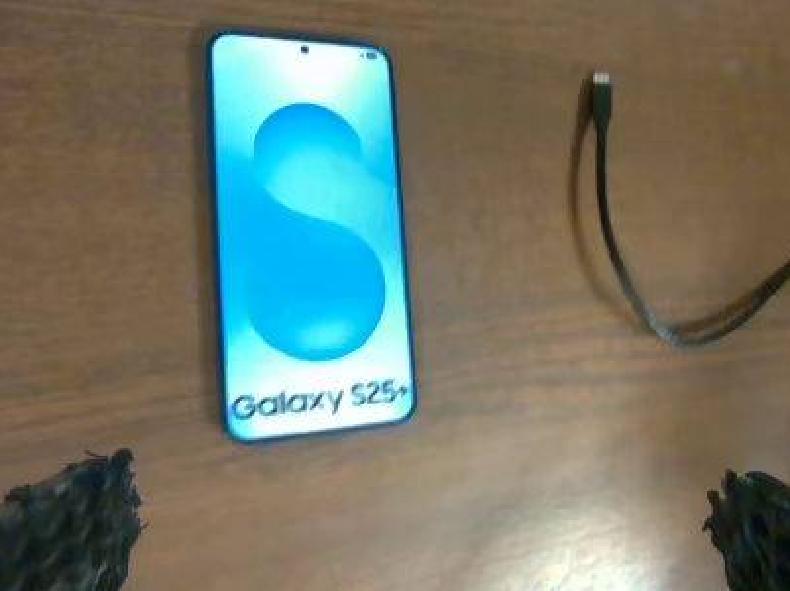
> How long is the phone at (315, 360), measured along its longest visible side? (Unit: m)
0.155 metres
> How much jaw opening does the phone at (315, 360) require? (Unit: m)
0.074 metres
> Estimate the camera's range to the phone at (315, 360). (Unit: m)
0.246 metres
